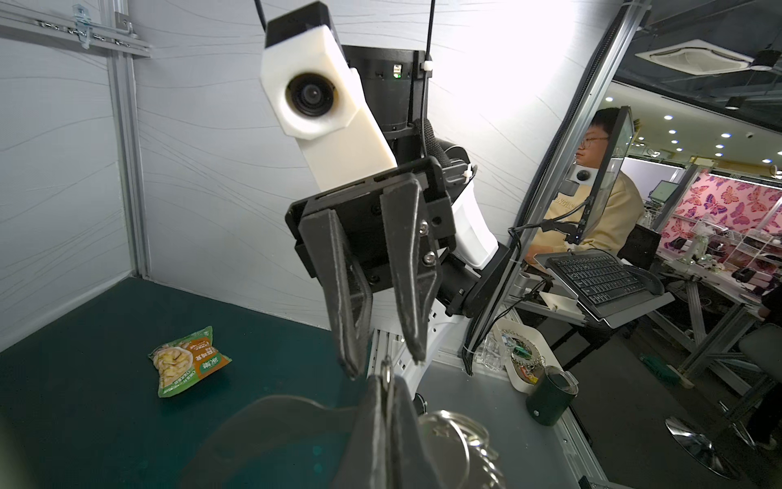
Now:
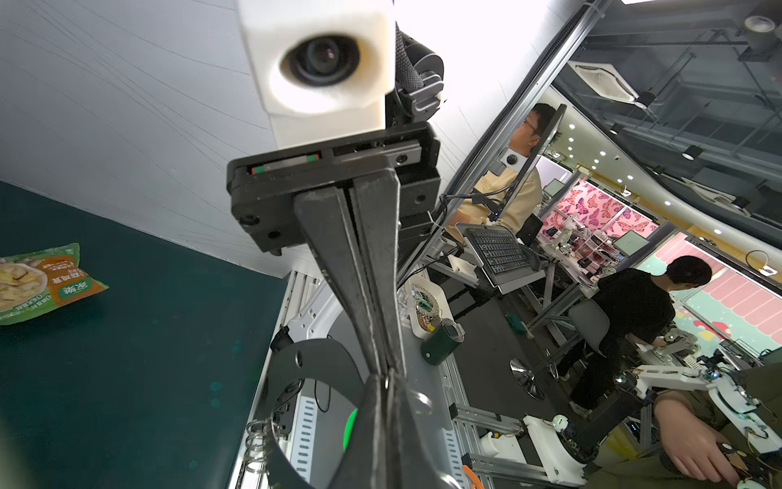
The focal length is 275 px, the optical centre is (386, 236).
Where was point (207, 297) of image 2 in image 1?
[304, 362]
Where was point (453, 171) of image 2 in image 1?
[518, 202]
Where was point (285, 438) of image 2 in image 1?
out of view
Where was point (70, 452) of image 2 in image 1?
out of view
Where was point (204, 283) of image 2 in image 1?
[301, 349]
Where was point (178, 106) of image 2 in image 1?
[272, 205]
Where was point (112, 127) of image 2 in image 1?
[230, 231]
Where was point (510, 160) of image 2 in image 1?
[581, 177]
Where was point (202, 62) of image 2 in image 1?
[286, 167]
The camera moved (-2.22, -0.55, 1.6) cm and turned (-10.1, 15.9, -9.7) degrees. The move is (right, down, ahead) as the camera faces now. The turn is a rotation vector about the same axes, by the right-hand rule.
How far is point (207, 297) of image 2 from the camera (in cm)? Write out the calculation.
In image 1: (304, 362)
Lens distortion: small
Without the rotation = (304, 362) rotated by (10.1, -15.9, 9.7) degrees = (201, 297)
Shift in x = 201 − 207 = -6 px, too small to triangulate
Estimated depth ≈ 62.1 cm
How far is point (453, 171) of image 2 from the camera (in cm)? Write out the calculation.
In image 1: (518, 202)
Lens distortion: small
Without the rotation = (518, 202) rotated by (10.1, -15.9, 9.7) degrees = (443, 172)
Shift in x = 443 − 453 = -10 px
Pixels from centre = 443 − 386 = 57 px
Depth = (focal length × move right − pixels from centre × move ahead) ÷ shift = (275 × (-2.22) − 57 × 1.6) ÷ (-10) = (-610.5 − 91.2) ÷ (-10) = -701.7 ÷ (-10) = 70.2 cm
